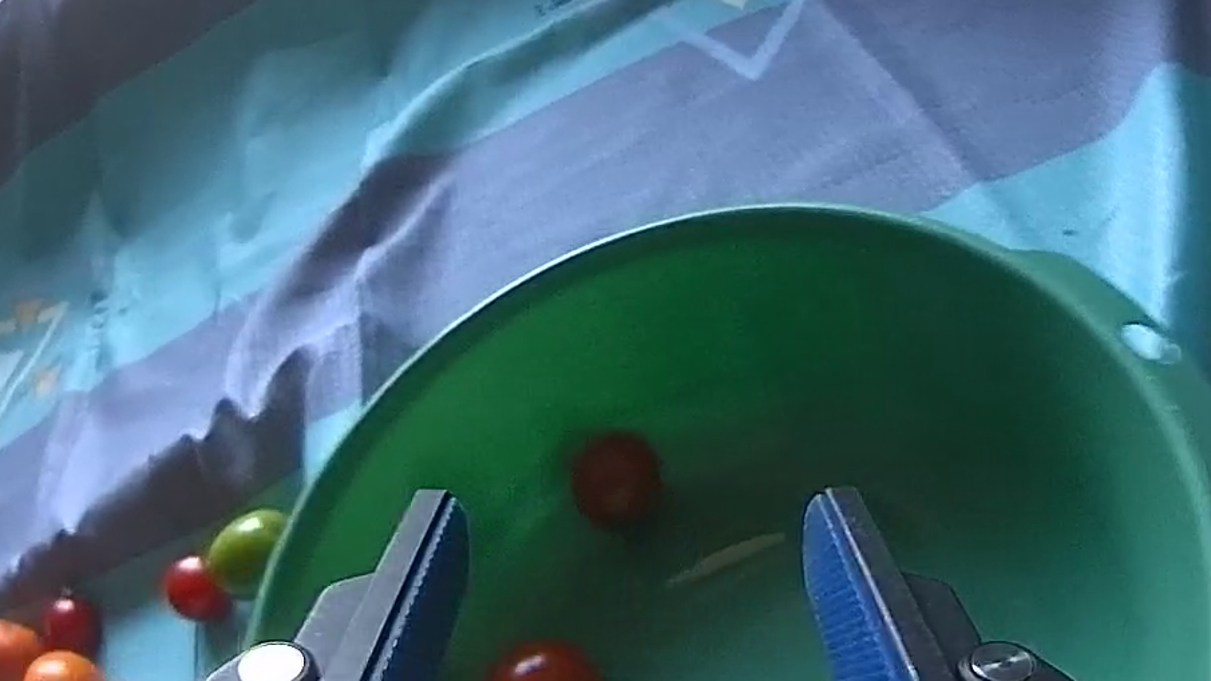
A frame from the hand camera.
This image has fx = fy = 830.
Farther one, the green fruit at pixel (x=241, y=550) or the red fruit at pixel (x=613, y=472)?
green fruit
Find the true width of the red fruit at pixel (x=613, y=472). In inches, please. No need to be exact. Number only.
1
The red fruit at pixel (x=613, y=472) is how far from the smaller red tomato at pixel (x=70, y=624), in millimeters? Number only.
279
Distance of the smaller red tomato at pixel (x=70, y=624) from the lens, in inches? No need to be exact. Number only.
11
